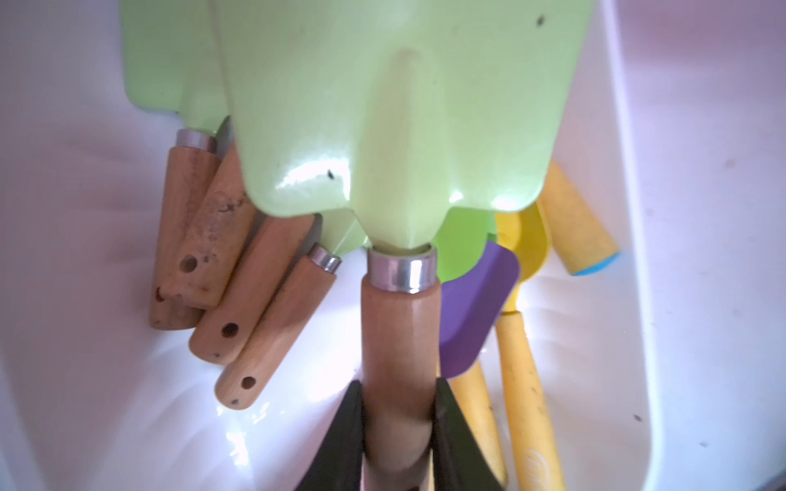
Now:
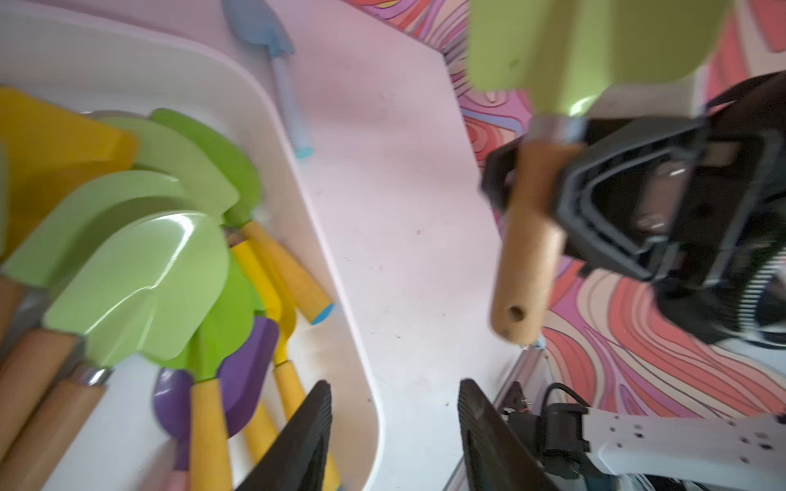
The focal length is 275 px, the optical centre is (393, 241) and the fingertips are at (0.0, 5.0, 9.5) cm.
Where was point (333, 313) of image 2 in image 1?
[613, 267]
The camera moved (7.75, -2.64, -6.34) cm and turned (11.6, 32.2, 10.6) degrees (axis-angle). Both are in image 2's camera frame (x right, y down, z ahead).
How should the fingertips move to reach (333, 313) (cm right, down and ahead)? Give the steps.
Same point in image 1: (613, 267)
Lens distortion: small
With the camera's turn undone = (613, 267) rotated by (-11.6, -32.2, -10.6) degrees = (432, 293)
Parallax in x = 432 - 333 = 99 px
Pixels from centre = 432 - 393 = 39 px
Depth = (focal length * move right - pixels from centre * move ahead) / parallax = (275 * 7.75 - 39 * (-6.34)) / 99 = (2131.25 - (-247.26)) / 99 = 2378.51 / 99 = 24.0 cm
Right of the camera ~ -5.3 cm
Down from the camera ~ 5.8 cm
From the fingertips = (right, down, depth) - fingertips = (-5.3, 5.8, 24.0) - (0.0, 5.0, 9.5) = (-5.3, 0.8, 14.5) cm
Between the fingers? no
